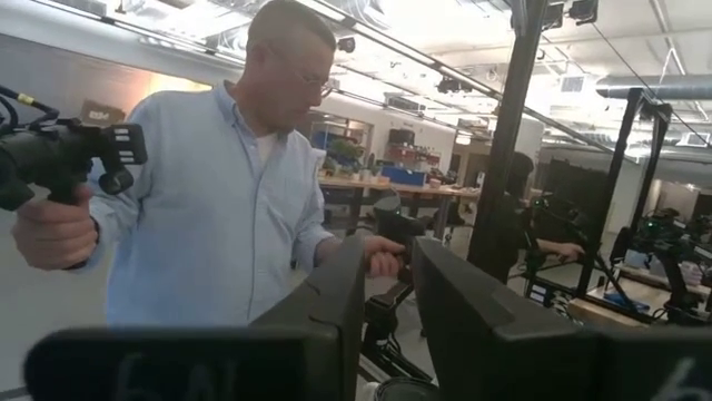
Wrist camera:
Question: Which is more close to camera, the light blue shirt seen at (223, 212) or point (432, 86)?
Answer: the light blue shirt seen at (223, 212)

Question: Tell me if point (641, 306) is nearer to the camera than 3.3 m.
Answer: yep

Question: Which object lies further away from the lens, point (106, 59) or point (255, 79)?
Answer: point (106, 59)

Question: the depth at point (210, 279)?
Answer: 0.60 m

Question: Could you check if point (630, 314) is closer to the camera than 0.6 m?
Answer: nope

